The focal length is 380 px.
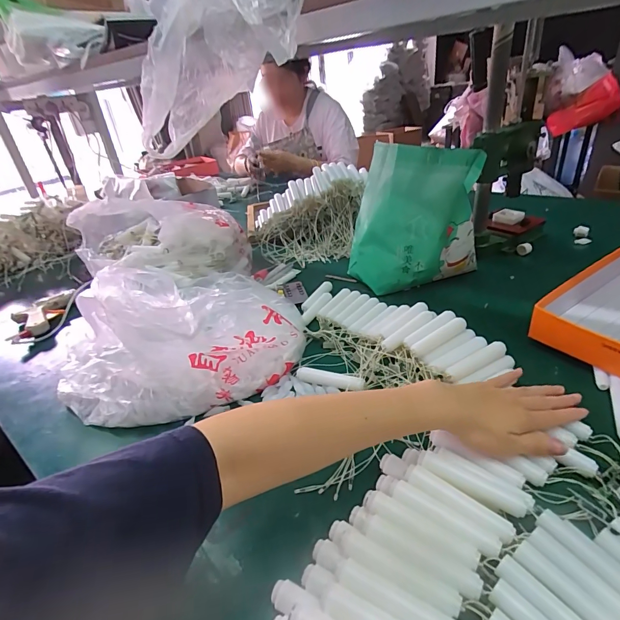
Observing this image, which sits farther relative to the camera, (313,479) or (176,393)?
(176,393)

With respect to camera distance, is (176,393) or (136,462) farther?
(176,393)

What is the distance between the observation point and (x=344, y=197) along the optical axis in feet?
3.080

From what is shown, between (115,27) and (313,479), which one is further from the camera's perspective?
(115,27)

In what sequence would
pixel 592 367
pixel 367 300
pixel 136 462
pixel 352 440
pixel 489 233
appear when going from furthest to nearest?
pixel 489 233 > pixel 367 300 > pixel 592 367 > pixel 352 440 > pixel 136 462

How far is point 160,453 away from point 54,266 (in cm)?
100.5

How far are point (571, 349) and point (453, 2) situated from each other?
0.397 metres

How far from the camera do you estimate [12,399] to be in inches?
21.70

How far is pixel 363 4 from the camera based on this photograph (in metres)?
0.403

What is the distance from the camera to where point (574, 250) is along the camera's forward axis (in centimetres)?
74.9

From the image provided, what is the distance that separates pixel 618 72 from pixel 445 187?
1.862 m

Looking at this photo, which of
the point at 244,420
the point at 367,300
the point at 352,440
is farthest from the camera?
the point at 367,300

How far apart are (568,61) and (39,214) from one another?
2518mm

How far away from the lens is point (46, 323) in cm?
70.1

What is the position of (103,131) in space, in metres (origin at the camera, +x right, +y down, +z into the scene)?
(-0.898, -0.774, 1.637)

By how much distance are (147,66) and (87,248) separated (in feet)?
1.303

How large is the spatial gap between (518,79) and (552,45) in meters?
1.762

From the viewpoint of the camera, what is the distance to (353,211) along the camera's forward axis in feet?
3.086

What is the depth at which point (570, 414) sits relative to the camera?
1.254 ft

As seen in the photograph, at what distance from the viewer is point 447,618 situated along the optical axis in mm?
251

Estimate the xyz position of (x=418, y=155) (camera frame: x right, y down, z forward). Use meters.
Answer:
(0.157, -0.224, 0.546)

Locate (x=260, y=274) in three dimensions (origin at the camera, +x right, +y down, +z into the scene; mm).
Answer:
(-108, -77, 816)

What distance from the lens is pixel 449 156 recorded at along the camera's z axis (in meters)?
0.541
